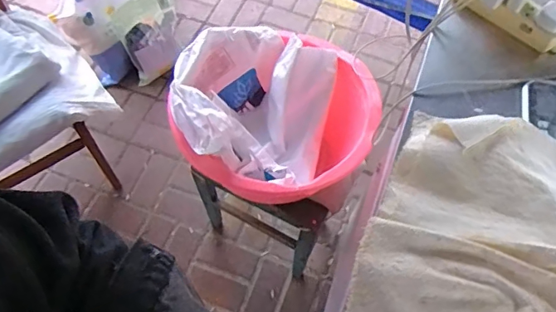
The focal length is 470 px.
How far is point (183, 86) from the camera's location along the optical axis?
912 millimetres

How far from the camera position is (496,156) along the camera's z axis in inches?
23.58

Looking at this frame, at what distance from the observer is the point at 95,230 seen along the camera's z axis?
38.1 cm

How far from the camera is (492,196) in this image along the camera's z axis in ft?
1.920

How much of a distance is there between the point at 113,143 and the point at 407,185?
1.303 metres

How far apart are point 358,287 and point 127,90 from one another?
1411 millimetres

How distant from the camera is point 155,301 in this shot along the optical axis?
1.170 feet

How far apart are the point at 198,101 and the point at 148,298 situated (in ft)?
1.886

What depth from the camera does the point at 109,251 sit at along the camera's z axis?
37.1 cm

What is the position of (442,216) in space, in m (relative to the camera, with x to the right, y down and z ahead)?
(0.202, 0.075, 0.576)

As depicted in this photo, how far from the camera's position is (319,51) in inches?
39.55

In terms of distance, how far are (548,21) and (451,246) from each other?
0.403m

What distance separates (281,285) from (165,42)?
0.945 metres

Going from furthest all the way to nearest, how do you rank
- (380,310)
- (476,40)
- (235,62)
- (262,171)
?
1. (235,62)
2. (262,171)
3. (476,40)
4. (380,310)

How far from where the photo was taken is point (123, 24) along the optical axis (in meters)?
1.609

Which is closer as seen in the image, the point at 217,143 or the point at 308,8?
the point at 217,143

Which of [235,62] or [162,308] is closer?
[162,308]

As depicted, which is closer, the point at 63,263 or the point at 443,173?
the point at 63,263

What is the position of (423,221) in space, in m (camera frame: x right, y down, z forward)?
(0.174, 0.079, 0.563)

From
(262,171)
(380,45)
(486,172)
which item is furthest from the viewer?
(380,45)

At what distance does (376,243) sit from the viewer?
547 mm

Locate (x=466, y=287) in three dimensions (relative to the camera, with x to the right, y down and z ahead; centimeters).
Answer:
(20.4, 14.2, 50.9)

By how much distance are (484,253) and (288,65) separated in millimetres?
609
